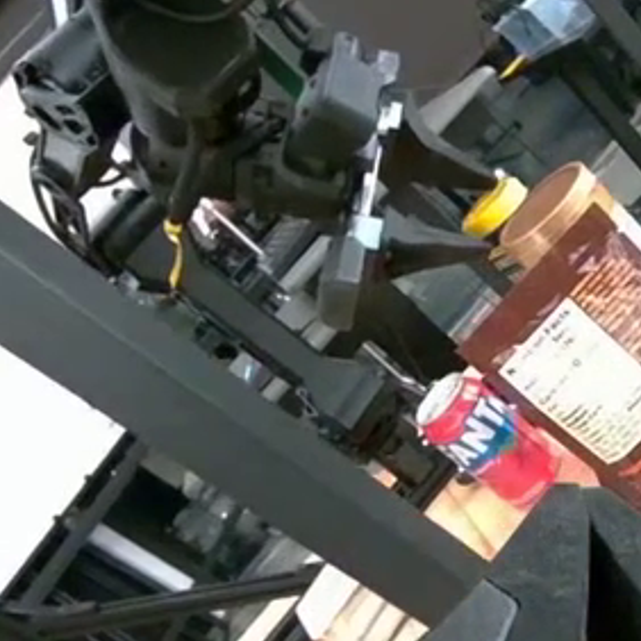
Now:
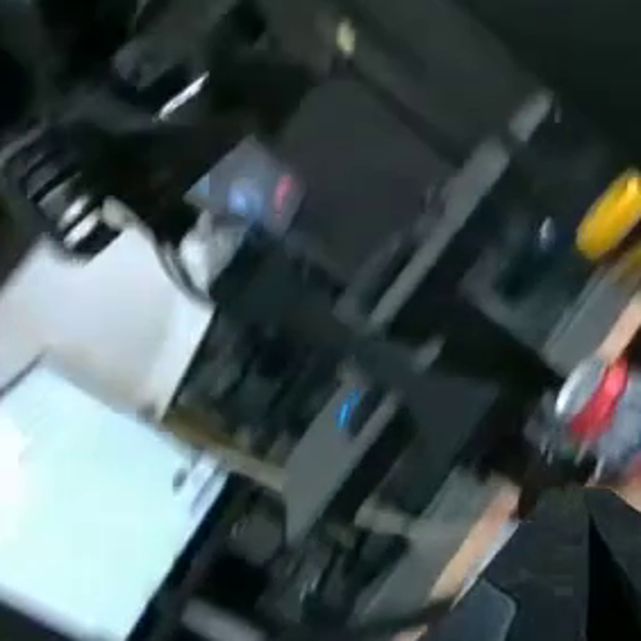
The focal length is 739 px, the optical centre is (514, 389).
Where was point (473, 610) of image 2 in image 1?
on the gripper
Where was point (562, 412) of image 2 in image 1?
[420, 421]
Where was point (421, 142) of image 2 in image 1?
hidden
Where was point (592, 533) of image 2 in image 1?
on the gripper
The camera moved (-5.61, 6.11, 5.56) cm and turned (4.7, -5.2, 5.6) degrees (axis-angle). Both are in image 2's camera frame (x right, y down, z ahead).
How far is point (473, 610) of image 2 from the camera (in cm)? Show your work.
Same point in image 1: it moves with the camera, so can't triangulate
Depth by eye ≈ 6.7 cm
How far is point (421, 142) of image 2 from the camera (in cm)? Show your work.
Same point in image 1: hidden, so can't triangulate
Depth by eye ≈ 159.7 cm
